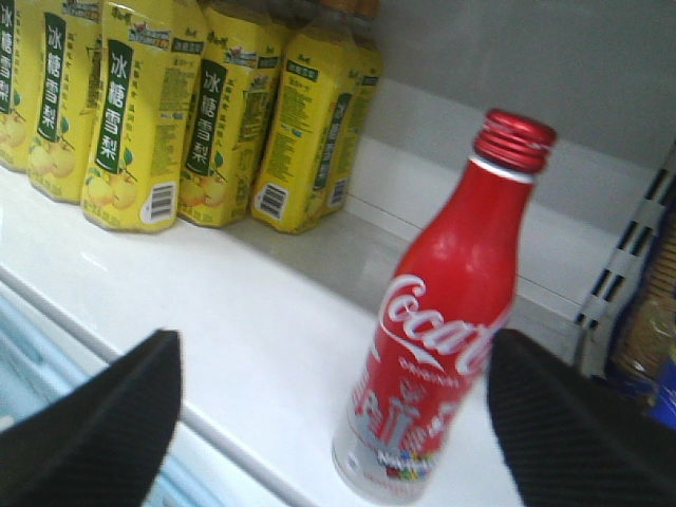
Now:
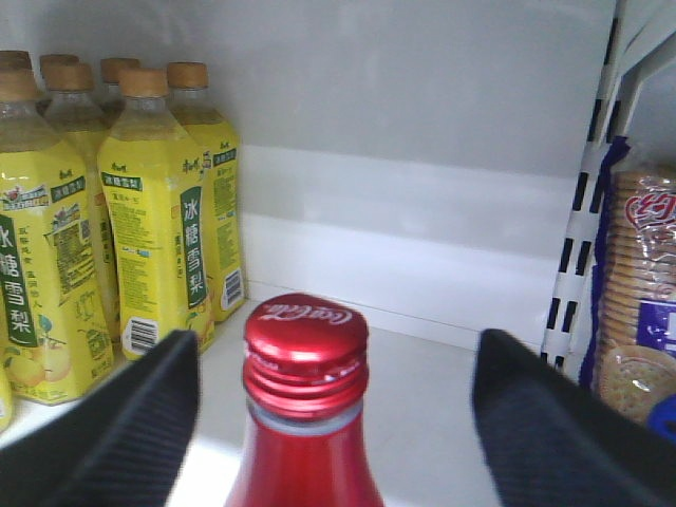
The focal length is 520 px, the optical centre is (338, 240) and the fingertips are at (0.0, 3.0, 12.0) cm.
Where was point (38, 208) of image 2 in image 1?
[247, 68]
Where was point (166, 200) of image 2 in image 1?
[330, 94]
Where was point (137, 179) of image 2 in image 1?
[316, 71]
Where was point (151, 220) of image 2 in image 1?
[313, 107]
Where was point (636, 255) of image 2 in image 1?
out of view
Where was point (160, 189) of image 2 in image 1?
[329, 84]
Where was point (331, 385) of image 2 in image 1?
[532, 151]
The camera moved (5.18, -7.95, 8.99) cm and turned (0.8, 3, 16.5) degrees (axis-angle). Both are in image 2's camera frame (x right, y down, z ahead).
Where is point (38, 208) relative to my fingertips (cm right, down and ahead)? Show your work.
Same point in image 1: (247, 68)
Lens distortion: small
Corrected for the turn = (247, 68) rotated by (-0.8, -3, -16.5) degrees = (175, 111)
Shift in x = 175 - 38 = 137 px
Pixels from centre = 175 - 338 = -163 px
Depth = (focal length * move right - pixels from centre * move ahead) / shift = (520 * 5.18 - (-163) * 8.99) / 137 = (2693.6 - (-1465.37)) / 137 = 4158.97 / 137 = 30.4 cm
Right of the camera = (x - centre x) * depth / focal length = (38 - 338) * 30.4 / 520 = -17.5 cm
Down from the camera = (y - centre y) * depth / focal length = (208 - 240) * 30.4 / 520 = -1.9 cm
Offset = (right, down, depth) - fingertips = (-17.5, -1.9, 30.4) - (0.0, 3.0, 12.0) = (-17.5, -4.9, 18.4) cm
Between the fingers? no
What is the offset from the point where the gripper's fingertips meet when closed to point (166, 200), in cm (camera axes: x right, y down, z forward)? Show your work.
Same point in image 1: (330, 94)
Lens distortion: small
Corrected for the turn = (330, 94) rotated by (-0.8, -3, -16.5) degrees = (263, 113)
Shift in x = 263 - 166 = 97 px
Pixels from centre = 263 - 338 = -75 px
Depth = (focal length * move right - pixels from centre * move ahead) / shift = (520 * 5.18 - (-75) * 8.99) / 97 = (2693.6 - (-674.25)) / 97 = 3367.85 / 97 = 34.7 cm
Right of the camera = (x - centre x) * depth / focal length = (166 - 338) * 34.7 / 520 = -11.5 cm
Down from the camera = (y - centre y) * depth / focal length = (200 - 240) * 34.7 / 520 = -2.7 cm
Offset = (right, down, depth) - fingertips = (-11.5, -2.7, 34.7) - (0.0, 3.0, 12.0) = (-11.5, -5.7, 22.7) cm
Between the fingers? no
